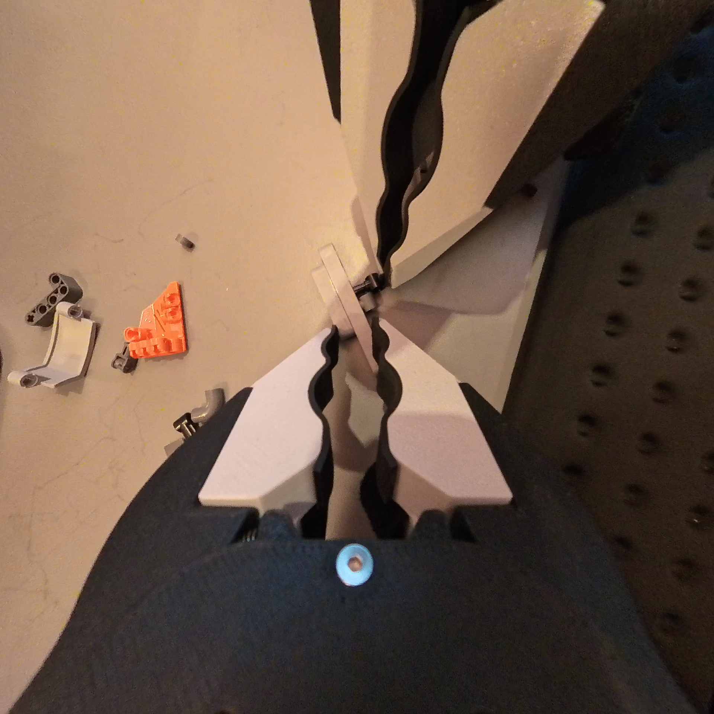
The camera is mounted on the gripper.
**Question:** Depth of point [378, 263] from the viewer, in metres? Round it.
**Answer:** roughly 0.14 m

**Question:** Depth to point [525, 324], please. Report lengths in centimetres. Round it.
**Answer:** roughly 15 cm

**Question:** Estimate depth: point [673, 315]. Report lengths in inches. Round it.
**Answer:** roughly 5 in

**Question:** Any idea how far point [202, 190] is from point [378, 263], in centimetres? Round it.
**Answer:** roughly 11 cm

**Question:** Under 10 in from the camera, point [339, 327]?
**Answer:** yes

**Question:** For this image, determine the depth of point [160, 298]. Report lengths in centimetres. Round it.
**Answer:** roughly 16 cm

